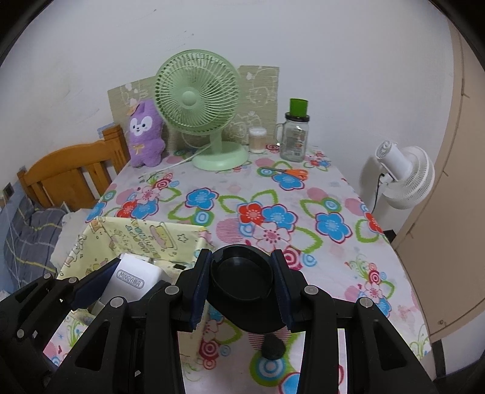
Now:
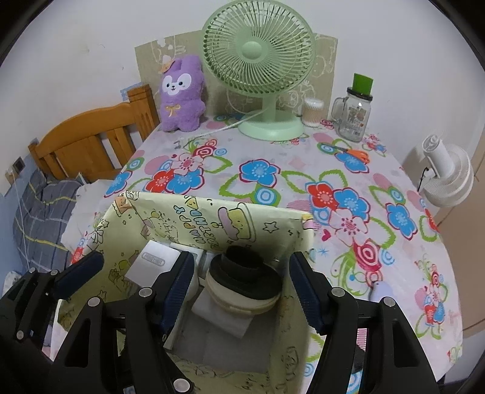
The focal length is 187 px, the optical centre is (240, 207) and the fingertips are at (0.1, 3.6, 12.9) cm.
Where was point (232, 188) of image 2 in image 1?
[178, 213]
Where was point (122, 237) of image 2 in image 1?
[96, 247]
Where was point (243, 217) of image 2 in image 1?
[164, 231]
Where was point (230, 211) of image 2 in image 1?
[156, 228]
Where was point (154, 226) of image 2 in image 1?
[117, 241]
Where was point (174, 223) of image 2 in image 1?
[128, 237]
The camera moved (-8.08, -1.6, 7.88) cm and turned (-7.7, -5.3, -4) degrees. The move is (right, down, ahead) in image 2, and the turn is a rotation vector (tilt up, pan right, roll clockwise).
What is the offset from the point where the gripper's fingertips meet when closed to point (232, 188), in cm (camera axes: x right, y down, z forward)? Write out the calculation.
Same point in image 1: (178, 213)
Lens distortion: too large to triangulate
Estimated depth ≈ 30.9 cm
Right of the camera = (x - centre x) · depth / focal length = (232 - 240) · 30.9 / 187 = -1.3 cm
Down from the camera = (y - centre y) · depth / focal length = (188 - 207) · 30.9 / 187 = -3.1 cm
Offset = (right, down, depth) - fingertips = (-1.3, -3.1, 30.9) - (0.1, 3.6, 12.9) = (-1.4, -6.7, 18.0) cm
Between the fingers? no
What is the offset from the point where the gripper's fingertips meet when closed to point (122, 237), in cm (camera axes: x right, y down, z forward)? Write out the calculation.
Same point in image 1: (96, 247)
Lens distortion: too large to triangulate
Estimated depth ≈ 17.4 cm
Right of the camera ≈ -13.0 cm
Down from the camera ≈ 3.2 cm
Offset = (right, down, depth) - fingertips = (-13.0, 3.2, 17.4) - (0.1, 3.6, 12.9) = (-13.1, -0.4, 4.5) cm
Between the fingers? no
